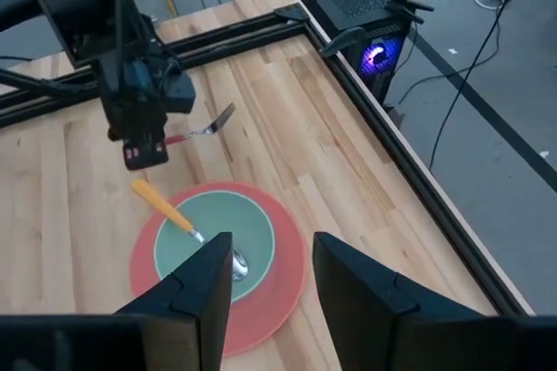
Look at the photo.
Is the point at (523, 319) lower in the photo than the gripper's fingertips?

Yes.

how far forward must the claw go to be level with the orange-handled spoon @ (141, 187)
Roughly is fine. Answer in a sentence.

Counting only the direction the gripper points, the orange-handled spoon @ (141, 187) is ahead of the jaw tips by 29 cm.

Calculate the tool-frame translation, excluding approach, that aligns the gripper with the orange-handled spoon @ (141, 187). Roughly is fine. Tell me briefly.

Move 14 cm to the left and 9 cm down.

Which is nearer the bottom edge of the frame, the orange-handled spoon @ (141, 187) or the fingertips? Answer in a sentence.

The fingertips are nearer the bottom of the frame than the orange-handled spoon @ (141, 187).

